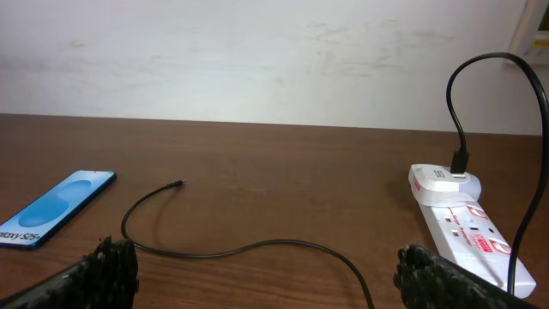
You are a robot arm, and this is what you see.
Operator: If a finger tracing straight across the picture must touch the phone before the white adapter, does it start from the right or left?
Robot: Left.
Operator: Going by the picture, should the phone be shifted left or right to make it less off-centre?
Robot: Right.
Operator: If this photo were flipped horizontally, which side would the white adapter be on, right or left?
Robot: Left.
